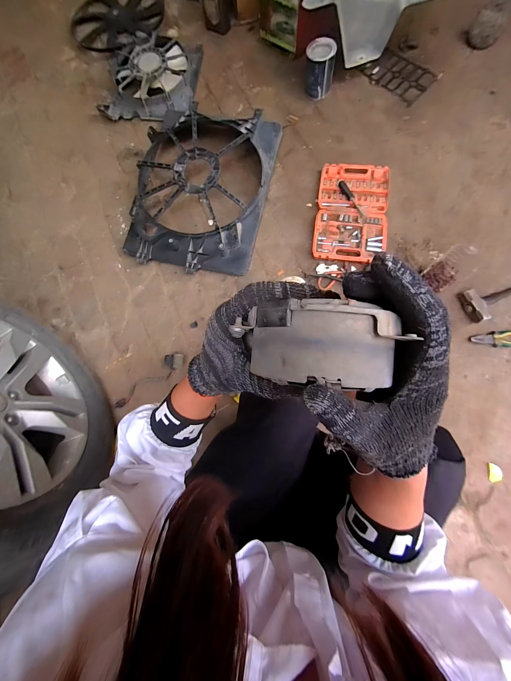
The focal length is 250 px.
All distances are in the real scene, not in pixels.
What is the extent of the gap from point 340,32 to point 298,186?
49.7 centimetres

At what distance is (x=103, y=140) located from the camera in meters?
1.061

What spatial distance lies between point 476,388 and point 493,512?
36.3 centimetres

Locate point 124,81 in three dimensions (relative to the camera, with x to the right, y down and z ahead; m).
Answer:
(-0.534, -1.059, 1.024)

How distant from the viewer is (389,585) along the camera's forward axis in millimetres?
249

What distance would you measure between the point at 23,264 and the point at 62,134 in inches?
23.17

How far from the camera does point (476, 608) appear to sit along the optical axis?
8.85 inches

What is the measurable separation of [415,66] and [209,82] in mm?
842

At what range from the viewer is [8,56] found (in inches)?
46.12

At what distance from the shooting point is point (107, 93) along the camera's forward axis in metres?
1.079

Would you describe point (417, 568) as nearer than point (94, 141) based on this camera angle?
Yes

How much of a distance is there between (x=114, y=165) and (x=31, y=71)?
683 mm

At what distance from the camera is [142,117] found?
41.13 inches

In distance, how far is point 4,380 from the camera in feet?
1.979

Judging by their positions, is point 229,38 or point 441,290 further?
point 229,38

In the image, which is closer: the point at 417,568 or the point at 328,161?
the point at 417,568

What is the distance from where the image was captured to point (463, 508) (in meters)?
0.759

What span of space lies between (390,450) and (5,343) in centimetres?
88.3

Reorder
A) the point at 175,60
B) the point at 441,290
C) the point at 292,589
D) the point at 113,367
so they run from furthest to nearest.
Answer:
the point at 175,60, the point at 113,367, the point at 441,290, the point at 292,589

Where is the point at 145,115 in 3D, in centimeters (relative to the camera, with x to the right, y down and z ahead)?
(-45.9, -93.6, 104.0)

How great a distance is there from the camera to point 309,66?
0.919 meters

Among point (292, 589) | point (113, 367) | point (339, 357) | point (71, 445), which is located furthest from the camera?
point (113, 367)

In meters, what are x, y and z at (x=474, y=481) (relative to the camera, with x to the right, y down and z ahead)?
(0.668, 0.429, 0.762)
